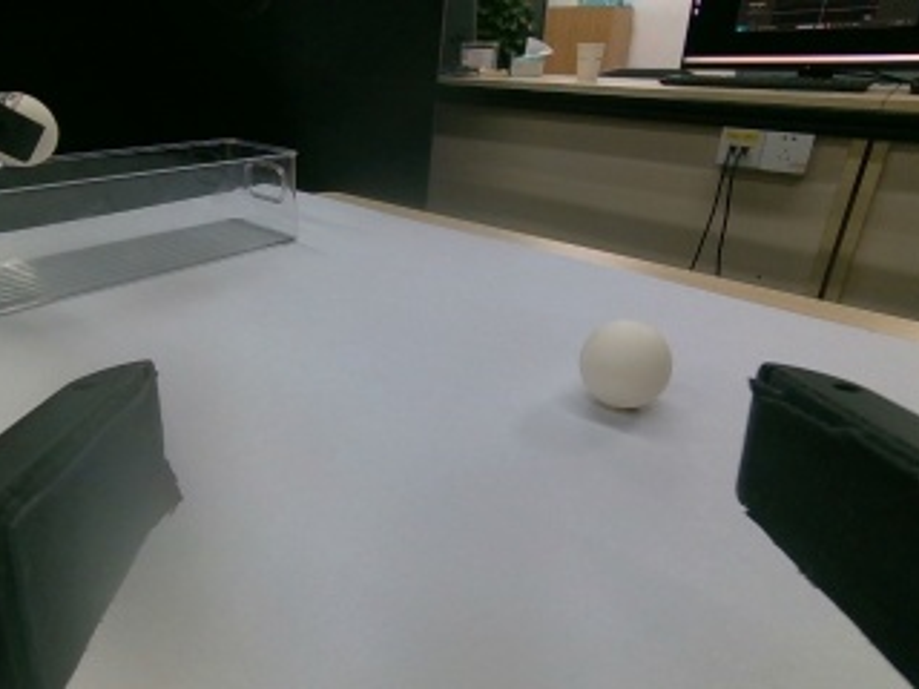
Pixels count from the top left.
Query: gripper aperture needed for the white table tennis ball at x=624, y=354, in m? Roughly is fine. Tell me briefly.
Result: I'd say 0.04 meters.
Query: Check which of the box at x=61, y=228 and the white table tennis ball at x=624, y=354 is farther from the camera. Tell me briefly.
Result: The farther one is the box.
Query: how far between the box at x=61, y=228 and the white table tennis ball at x=624, y=354
(in m) Roughly is fine. Tell me briefly.
Result: Just about 0.33 meters.
